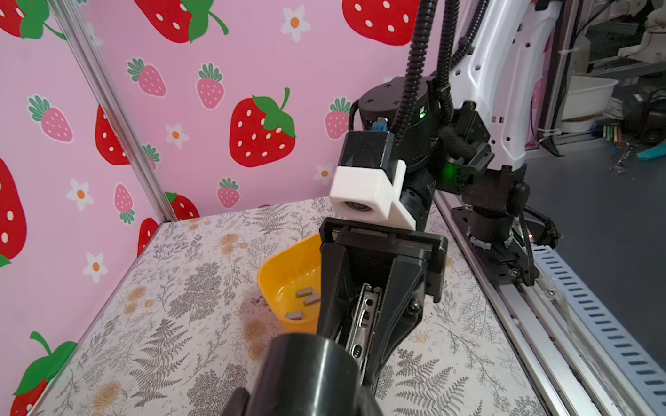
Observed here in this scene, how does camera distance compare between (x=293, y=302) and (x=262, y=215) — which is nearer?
(x=293, y=302)

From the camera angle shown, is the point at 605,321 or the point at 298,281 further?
the point at 298,281

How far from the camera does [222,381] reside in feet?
1.445

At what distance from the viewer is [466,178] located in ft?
1.096

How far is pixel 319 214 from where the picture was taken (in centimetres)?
75.7

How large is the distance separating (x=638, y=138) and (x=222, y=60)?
953mm

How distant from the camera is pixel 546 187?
705 millimetres

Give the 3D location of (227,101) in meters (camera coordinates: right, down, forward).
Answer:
(-0.263, -0.242, 0.759)

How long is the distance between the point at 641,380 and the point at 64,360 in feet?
2.828

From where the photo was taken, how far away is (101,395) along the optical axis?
1.460 feet

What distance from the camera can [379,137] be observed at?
7.82 inches

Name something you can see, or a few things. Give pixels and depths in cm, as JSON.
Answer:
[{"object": "yellow bowl", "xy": [274, 278], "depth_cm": 55.4}]

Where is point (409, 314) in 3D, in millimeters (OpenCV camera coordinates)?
(58, 79, 251)

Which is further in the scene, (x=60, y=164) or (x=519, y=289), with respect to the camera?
(x=60, y=164)

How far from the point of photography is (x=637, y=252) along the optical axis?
53.3 centimetres

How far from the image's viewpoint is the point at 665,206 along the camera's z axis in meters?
0.608

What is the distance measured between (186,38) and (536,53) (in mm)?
659

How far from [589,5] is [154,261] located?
107.5 cm
